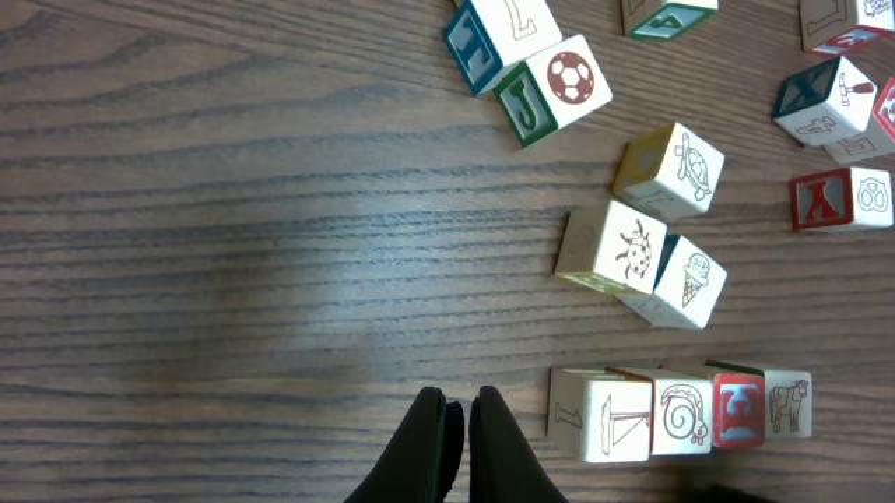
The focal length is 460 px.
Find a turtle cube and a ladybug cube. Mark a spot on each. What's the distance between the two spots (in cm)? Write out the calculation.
Turtle cube: pixel (671, 168), depth ≈ 19.0 cm
Ladybug cube: pixel (611, 249), depth ≈ 17.7 cm
Offset across the image ≈ 4.6 cm
Depth offset = 19.0 - 17.7 = 1.3 cm
Total distance = √(offset across the image² + depth offset²) = √(4.6² + 1.3²) = 4.8 cm
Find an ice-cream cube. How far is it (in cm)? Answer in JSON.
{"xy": [688, 280], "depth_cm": 18.8}
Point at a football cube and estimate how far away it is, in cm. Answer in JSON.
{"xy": [553, 87], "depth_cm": 17.4}
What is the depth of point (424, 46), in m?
0.191
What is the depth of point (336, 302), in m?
0.172
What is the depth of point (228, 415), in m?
0.157
